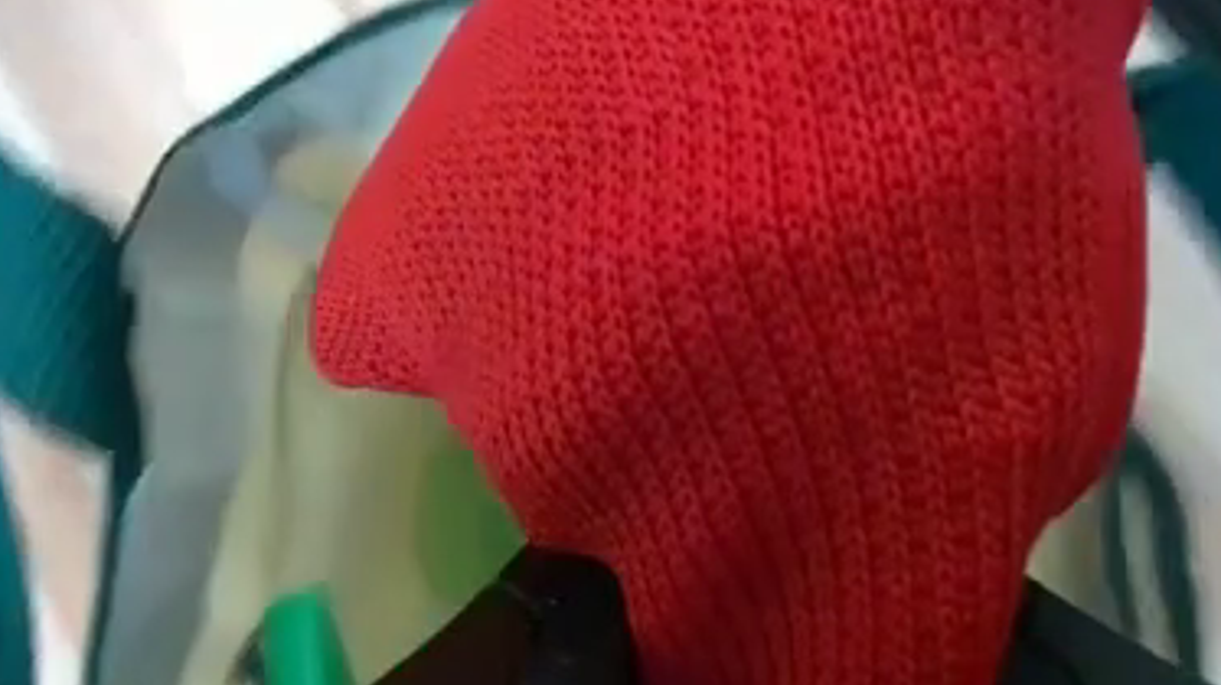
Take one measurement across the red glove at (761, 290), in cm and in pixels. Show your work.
Physical size ≈ 6.2 cm
Edges: (388, 144), (1120, 431)
Size in pixels = √((1120 − 388)² + (431 − 144)²) = 786 px
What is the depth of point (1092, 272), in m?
0.071
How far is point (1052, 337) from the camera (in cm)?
7.0
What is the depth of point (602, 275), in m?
0.076
